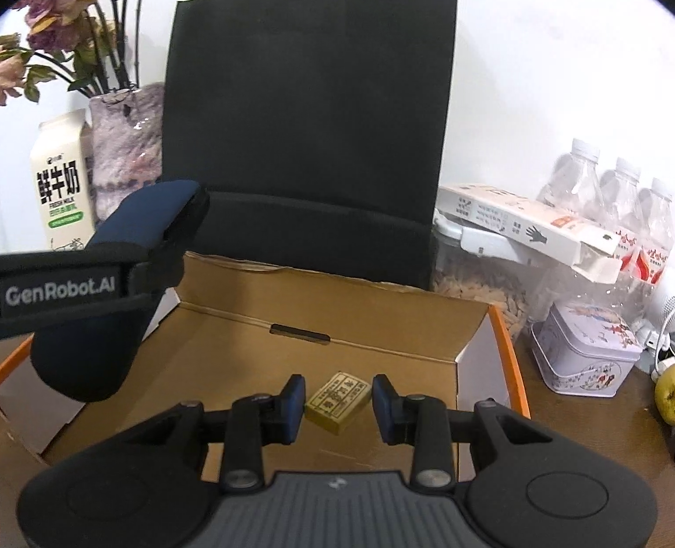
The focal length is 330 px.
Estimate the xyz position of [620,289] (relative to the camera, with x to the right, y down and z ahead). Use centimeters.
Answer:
(32.1, 0.8, 26.8)

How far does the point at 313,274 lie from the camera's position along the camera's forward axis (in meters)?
0.271

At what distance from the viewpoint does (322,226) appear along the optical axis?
26.0 cm

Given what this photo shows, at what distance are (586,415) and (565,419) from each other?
0.099 ft

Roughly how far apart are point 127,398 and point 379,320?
22.6 centimetres

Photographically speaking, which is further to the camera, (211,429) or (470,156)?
(470,156)

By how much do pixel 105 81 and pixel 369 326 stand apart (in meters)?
0.378

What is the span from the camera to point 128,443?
57 millimetres

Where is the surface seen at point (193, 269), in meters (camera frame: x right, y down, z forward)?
(-0.142, -0.007, 0.301)

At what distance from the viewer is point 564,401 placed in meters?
0.236

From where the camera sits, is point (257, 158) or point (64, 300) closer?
point (64, 300)

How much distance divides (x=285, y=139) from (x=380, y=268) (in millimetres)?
128

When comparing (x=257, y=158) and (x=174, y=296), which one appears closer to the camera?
(x=257, y=158)

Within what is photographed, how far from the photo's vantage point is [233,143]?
25.2cm

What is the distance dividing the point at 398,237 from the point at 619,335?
247mm

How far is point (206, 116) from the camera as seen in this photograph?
0.807 feet

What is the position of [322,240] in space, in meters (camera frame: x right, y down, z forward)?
(-0.012, -0.028, 0.265)

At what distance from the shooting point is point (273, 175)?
0.255 metres

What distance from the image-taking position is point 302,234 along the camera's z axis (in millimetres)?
268

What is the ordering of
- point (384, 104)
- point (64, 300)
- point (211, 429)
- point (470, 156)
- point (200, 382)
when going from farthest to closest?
point (470, 156), point (200, 382), point (384, 104), point (211, 429), point (64, 300)

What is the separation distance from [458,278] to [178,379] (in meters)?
0.252

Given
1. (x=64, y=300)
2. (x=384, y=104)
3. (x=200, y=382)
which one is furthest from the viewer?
(x=200, y=382)

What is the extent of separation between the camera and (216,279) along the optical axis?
0.299 metres
